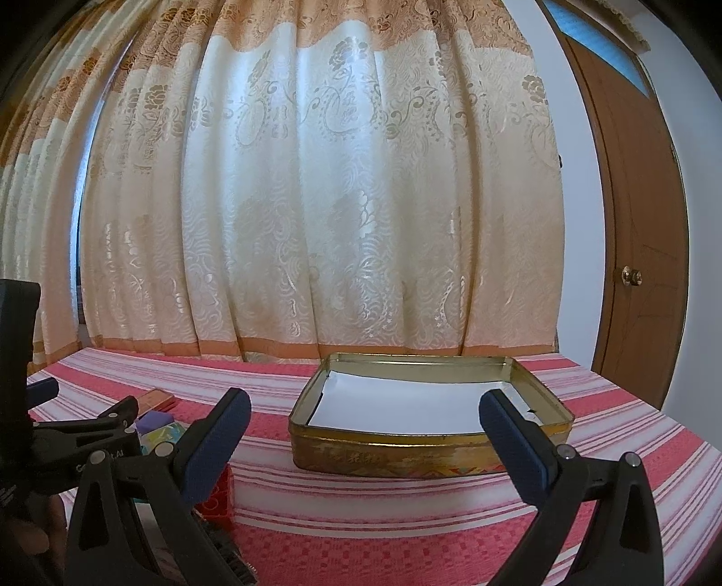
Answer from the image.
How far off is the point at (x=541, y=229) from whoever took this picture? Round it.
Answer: About 45 centimeters.
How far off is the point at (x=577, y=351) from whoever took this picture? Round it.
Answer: About 61 centimeters.
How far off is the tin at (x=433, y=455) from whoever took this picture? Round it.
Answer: About 21 centimeters.
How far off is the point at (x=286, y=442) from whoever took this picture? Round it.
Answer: About 27 centimeters.
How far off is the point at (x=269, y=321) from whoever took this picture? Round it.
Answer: About 49 centimeters.
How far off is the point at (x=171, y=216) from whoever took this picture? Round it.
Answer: About 40 centimeters.
